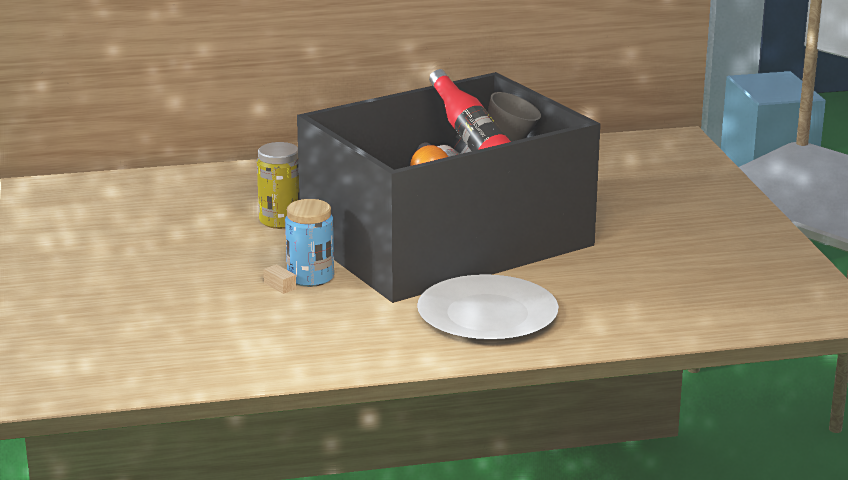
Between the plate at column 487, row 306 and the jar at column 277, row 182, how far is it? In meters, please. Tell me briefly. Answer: Around 0.46 m.
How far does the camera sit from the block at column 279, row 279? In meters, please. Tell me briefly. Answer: Approximately 2.69 m.
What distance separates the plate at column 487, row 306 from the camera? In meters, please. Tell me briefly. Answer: Close to 2.64 m.
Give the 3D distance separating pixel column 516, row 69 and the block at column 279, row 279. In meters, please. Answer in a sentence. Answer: It comes to 0.80 m.
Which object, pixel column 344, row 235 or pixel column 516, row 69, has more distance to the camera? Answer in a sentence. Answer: Pixel column 516, row 69 is deeper.
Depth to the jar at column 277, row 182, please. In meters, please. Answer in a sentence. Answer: That's 2.87 m.
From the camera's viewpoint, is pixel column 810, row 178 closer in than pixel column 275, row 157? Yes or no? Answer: No
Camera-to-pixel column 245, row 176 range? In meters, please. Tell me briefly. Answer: Close to 3.13 m.
